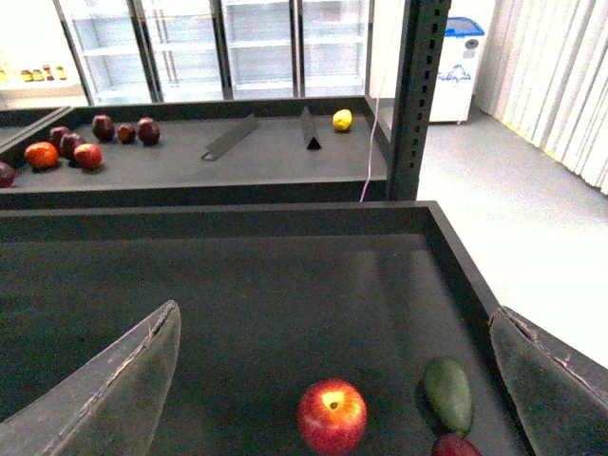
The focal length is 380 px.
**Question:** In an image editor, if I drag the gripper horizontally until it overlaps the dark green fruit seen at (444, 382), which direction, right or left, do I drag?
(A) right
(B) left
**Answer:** A

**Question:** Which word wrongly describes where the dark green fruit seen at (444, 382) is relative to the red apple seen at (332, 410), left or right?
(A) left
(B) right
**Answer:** A

